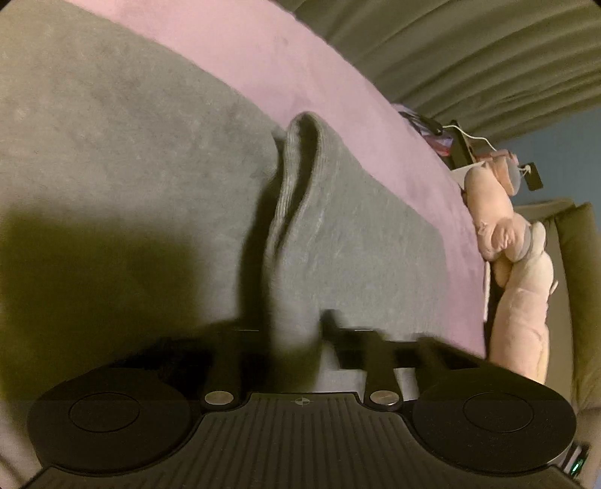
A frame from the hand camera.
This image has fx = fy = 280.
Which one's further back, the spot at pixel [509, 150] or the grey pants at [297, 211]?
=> spot at pixel [509, 150]
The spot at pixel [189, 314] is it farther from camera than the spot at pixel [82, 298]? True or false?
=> true
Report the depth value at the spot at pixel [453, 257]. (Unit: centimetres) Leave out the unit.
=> 39.7
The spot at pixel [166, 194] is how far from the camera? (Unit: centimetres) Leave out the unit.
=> 10.6
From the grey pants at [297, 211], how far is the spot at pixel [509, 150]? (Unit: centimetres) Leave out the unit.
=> 187.2
